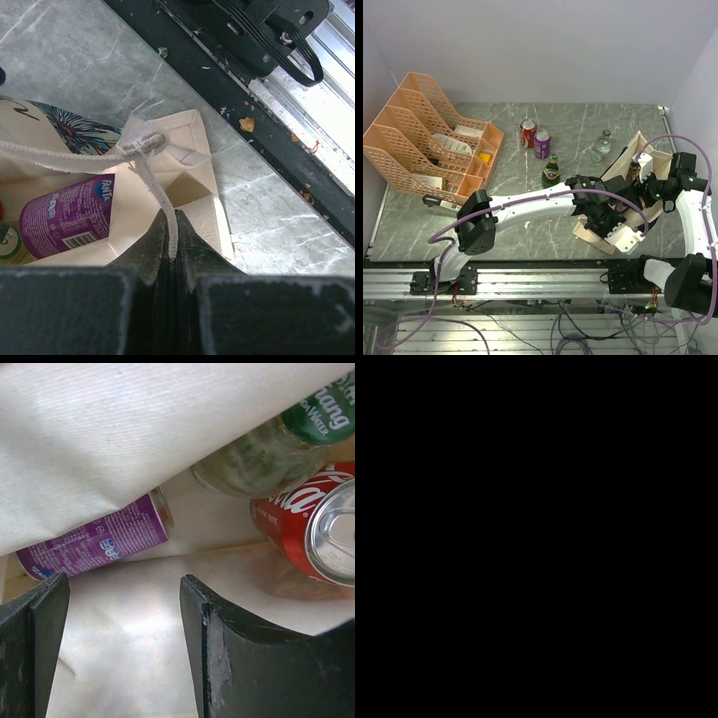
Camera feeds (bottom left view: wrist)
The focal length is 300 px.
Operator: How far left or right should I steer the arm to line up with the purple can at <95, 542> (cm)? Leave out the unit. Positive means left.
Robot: +2.5
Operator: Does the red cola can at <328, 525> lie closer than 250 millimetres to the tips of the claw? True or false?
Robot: True.
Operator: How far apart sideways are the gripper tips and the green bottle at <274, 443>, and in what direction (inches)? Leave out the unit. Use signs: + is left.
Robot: -2.4
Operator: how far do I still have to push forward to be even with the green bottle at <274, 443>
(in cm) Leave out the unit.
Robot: 2.9
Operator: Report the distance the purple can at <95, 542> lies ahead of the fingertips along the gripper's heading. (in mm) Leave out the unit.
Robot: 52
